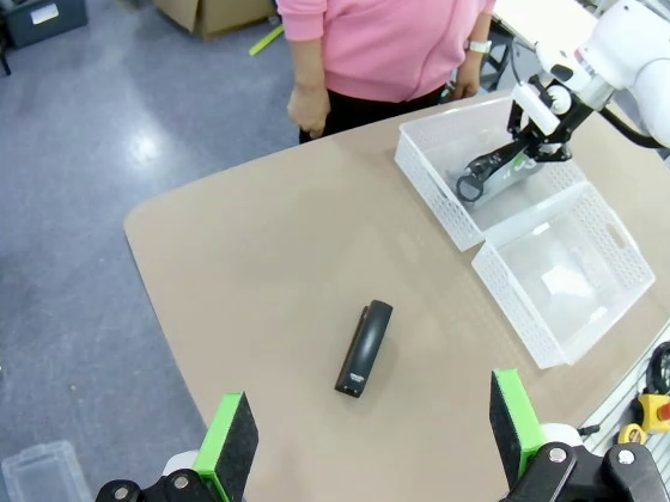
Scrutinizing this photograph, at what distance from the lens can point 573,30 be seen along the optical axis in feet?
3.78

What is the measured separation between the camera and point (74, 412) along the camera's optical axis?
1.19 meters

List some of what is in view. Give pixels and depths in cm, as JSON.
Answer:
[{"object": "stapler", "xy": [363, 348], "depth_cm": 50.6}]

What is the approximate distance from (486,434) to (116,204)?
1577mm

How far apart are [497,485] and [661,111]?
0.52 metres

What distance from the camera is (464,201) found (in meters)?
0.67

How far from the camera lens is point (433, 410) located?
0.52m

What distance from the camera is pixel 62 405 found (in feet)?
3.91

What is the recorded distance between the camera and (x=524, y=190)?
729 mm

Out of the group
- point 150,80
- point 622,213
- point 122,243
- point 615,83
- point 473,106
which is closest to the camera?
point 615,83

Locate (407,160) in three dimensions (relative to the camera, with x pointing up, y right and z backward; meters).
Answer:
(0.142, 0.113, -0.665)

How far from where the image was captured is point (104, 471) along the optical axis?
3.690 ft

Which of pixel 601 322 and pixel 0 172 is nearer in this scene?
pixel 601 322

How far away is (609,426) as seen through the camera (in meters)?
0.68

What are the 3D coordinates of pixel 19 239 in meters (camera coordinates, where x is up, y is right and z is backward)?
(0.061, -1.274, -1.433)

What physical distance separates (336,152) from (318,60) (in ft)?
0.72

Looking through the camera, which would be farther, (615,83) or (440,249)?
(440,249)

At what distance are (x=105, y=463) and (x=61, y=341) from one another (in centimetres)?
45.4
